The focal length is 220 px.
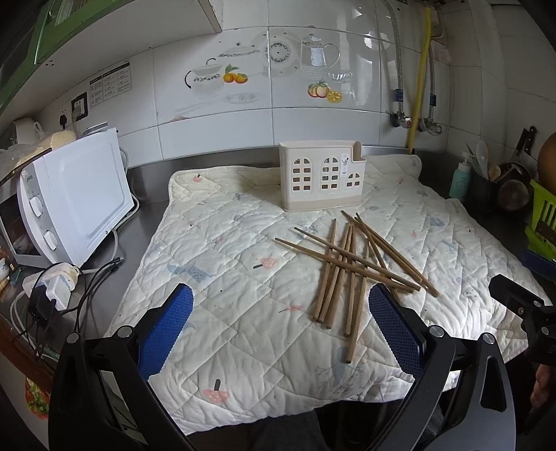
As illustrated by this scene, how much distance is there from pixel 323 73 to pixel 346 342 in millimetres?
613

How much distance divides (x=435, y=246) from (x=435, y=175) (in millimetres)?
477

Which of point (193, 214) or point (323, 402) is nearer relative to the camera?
point (323, 402)

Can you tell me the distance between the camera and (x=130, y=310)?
23.6 centimetres

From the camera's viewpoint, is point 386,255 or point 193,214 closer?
point 386,255

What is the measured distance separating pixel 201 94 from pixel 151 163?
0.807ft

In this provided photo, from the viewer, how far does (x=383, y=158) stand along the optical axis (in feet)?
1.916

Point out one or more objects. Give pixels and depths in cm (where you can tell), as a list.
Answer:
- bottle (461, 180): 48.5 cm
- cream utensil holder (322, 176): 44.0 cm
- quilted white mat (244, 278): 30.2 cm
- white microwave (68, 197)
- green rack (547, 222)

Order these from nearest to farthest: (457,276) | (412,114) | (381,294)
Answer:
1. (381,294)
2. (457,276)
3. (412,114)

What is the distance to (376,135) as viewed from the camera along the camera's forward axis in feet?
1.913

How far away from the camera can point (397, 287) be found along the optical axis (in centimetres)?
25.7

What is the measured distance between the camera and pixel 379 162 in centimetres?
58.9

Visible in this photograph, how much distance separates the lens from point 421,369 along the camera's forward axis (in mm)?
51

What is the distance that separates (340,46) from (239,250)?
598 mm

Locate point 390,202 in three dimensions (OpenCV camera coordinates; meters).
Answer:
(0.284, -0.058, 0.498)

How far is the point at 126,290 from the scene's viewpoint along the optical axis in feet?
0.897

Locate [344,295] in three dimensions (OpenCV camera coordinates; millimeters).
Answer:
(87, 93, 266)

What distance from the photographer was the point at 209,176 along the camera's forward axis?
564mm
